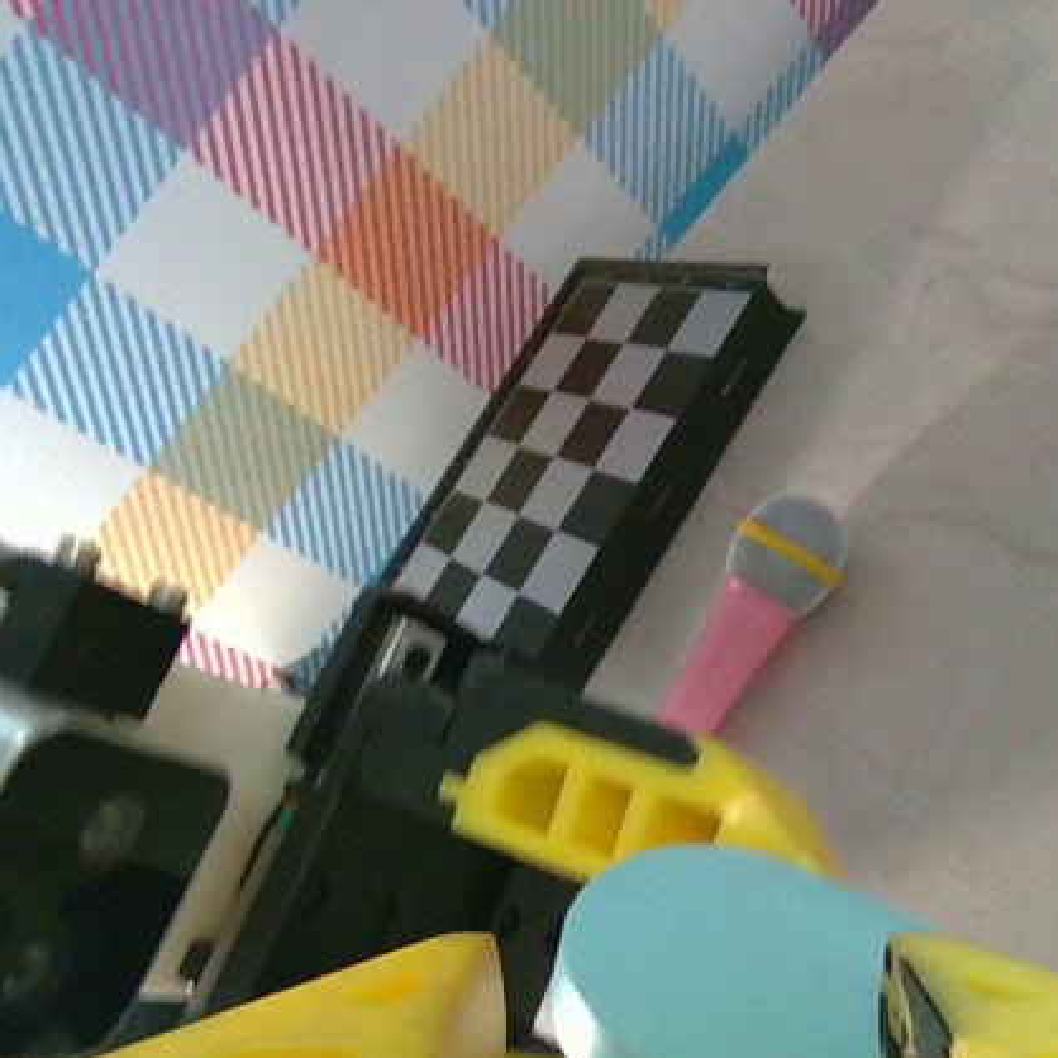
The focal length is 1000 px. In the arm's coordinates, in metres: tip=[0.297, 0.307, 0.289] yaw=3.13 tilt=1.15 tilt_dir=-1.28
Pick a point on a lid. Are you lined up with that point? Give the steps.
Lid: pixel (737, 1013)
Where the gripper would land if lowered straight down: (732, 1002)
Offset right in the image ≈ -0.001 m
Offset up in the image ≈ -0.001 m
Image right, in the arm's axes = (cos(yaw), sin(yaw)) = (cos(3.13), sin(3.13)) = (-1.000, 0.012)
Image up, in the arm's axes = (-sin(yaw), cos(yaw)) = (-0.012, -1.000)
Move = offset right × image right + offset up × image up = -0.001 × (-1.000, 0.012) + (-0.001) × (-0.012, -1.000) = (0.001, 0.001) m
New position = tip + move = (0.297, 0.307) + (0.001, 0.001) = (0.298, 0.308) m
Distance to move = √(0.001² + 0.001²) = 0.001 m
Lined up (within 0.02 m)? 0.001 < 0.02, so yes
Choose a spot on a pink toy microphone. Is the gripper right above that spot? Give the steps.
Pink toy microphone: pixel (750, 621)
Where the gripper would land if lowered straight down: (732, 1002)
Offset right in the image ≈ -0.126 m
Offset up in the image ≈ 0.223 m
Image right, in the arm's axes = (cos(yaw), sin(yaw)) = (cos(3.13), sin(3.13)) = (-1.000, 0.012)
Image up, in the arm's axes = (-sin(yaw), cos(yaw)) = (-0.012, -1.000)
Move = offset right × image right + offset up × image up = -0.126 × (-1.000, 0.012) + 0.223 × (-0.012, -1.000) = (0.123, -0.225) m
New position = tip + move = (0.297, 0.307) + (0.123, -0.225) = (0.420, 0.082) m
Distance to move = √(0.123² + (-0.225)²) = 0.256 m
Lined up (within 0.02 m)? 0.256 ≥ 0.02, so no
